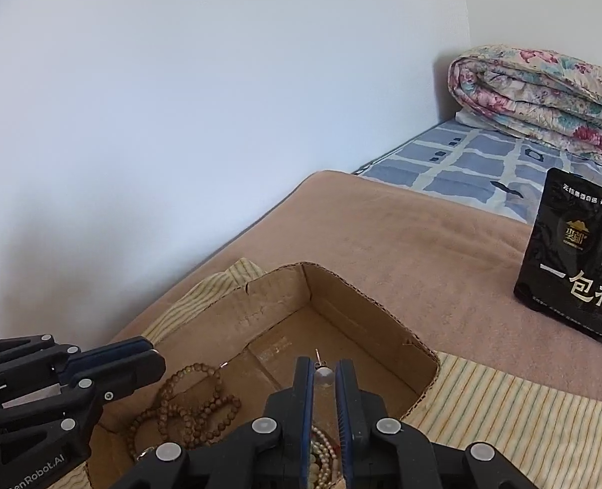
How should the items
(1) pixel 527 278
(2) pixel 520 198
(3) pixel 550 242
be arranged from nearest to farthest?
(3) pixel 550 242, (1) pixel 527 278, (2) pixel 520 198

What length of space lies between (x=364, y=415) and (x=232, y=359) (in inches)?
8.70

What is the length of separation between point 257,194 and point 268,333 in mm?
264

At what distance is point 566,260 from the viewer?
21.6cm

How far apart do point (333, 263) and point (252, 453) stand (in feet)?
1.049

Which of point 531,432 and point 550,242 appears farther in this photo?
point 550,242

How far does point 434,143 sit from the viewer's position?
752mm

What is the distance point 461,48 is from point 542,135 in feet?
1.749

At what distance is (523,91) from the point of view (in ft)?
2.205

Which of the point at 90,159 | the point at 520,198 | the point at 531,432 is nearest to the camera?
the point at 531,432

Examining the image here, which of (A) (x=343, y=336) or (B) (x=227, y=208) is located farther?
(B) (x=227, y=208)

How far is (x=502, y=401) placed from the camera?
19.1cm

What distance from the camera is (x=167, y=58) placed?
0.309 meters

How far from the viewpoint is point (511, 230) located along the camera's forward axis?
36.6cm

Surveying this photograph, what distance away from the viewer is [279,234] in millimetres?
447

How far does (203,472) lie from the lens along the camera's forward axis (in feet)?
0.193

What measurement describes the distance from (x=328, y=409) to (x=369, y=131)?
608 mm

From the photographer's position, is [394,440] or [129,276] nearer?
[394,440]

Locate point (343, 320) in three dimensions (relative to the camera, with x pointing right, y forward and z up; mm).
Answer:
(39, 271, -68)

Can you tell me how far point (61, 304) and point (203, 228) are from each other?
0.228m

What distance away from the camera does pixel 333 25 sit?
18.85 inches

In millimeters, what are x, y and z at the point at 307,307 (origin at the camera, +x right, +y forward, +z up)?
(6, 308, -64)

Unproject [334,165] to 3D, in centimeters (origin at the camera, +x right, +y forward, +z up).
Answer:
(6.7, 61.1, 16.1)
